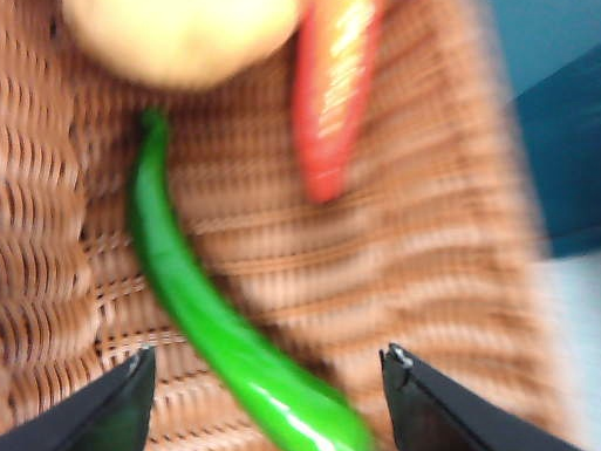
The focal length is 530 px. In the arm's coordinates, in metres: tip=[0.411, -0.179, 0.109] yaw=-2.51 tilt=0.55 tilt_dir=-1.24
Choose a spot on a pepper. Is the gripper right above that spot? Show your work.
Pepper: pixel (229, 339)
Going straight down, the gripper lands at: (241, 357)
Error right in the picture ≈ -0.005 m
Error up in the picture ≈ 0.007 m
Picture right, in the arm's axes = (cos(yaw), sin(yaw)) = (cos(-2.51), sin(-2.51)) = (-0.807, -0.590)
Picture up, in the arm's axes = (-sin(yaw), cos(yaw)) = (0.590, -0.807)
Move = error right × picture right + error up × picture up = -0.005 × (-0.807, -0.590) + 0.007 × (0.590, -0.807) = (0.008, -0.003) m
Target = tip + move = (0.411, -0.179) + (0.008, -0.003) = (0.419, -0.182) m
Length of the move = √(0.008² + (-0.003)²) = 0.009 m
Lined up (within 0.02 m)? 0.009 < 0.02, so yes
